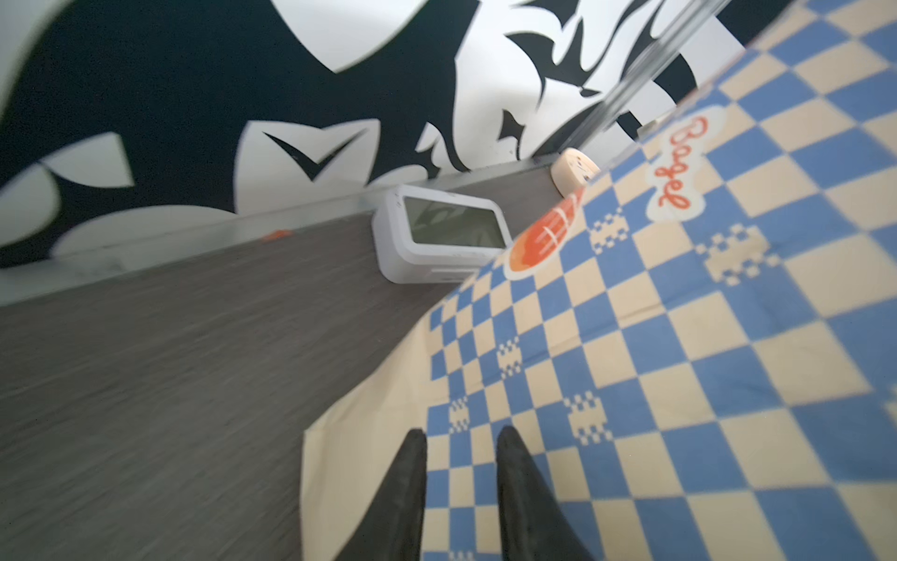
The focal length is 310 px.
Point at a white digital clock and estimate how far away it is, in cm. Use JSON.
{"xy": [440, 232], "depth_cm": 28.4}
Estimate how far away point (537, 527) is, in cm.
6.0
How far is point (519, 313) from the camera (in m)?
0.120
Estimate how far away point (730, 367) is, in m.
0.068
